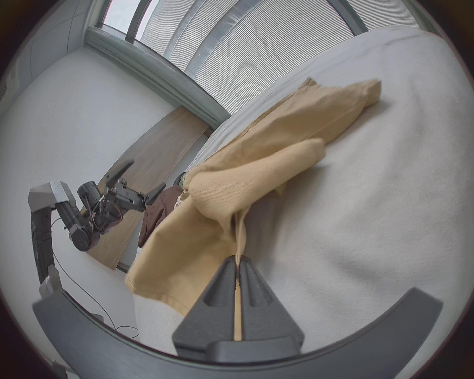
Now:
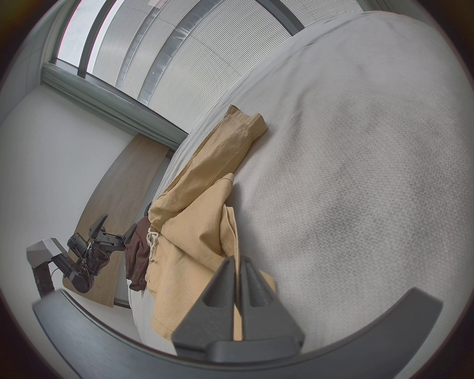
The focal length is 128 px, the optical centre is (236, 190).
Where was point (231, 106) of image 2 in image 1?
[309, 78]
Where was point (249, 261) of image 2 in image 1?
on the gripper
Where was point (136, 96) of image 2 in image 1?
[183, 70]
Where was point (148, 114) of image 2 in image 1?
[194, 87]
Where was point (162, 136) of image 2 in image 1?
[204, 112]
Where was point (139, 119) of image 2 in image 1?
[184, 91]
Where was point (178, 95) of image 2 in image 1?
[228, 73]
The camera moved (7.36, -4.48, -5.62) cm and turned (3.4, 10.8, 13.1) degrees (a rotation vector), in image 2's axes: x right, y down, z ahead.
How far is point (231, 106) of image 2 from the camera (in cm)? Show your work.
Match in image 1: (309, 78)
Lens distortion: too large to triangulate
Depth ≈ 29.4 cm
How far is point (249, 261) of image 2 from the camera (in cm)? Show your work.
Match in image 1: it moves with the camera, so can't triangulate
Depth ≈ 7.8 cm
